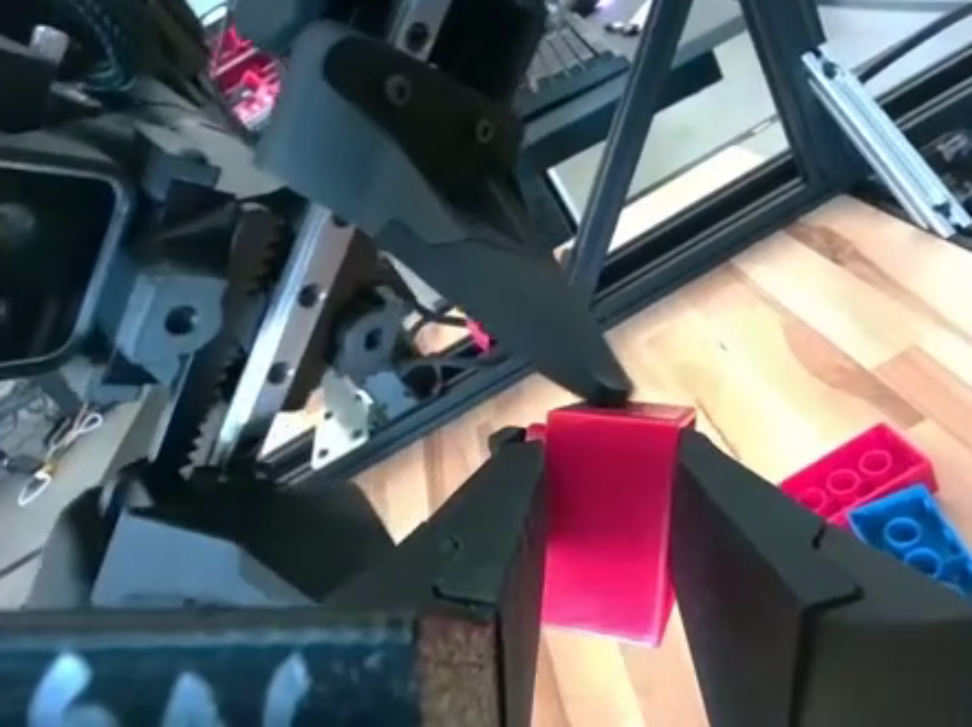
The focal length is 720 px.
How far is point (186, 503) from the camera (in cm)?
15.0
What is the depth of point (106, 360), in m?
0.15
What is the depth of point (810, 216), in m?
0.52
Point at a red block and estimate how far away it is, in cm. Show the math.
Location: (611, 512)
Endpoints: (588, 633), (613, 409)
Apparent span = √((613 − 588)² + (633 − 409)²) = 225 px
Real span ≈ 3.2 cm
Depth = focal length × real span / apparent span = 720 × 3.2 / 225 = 10.2 cm
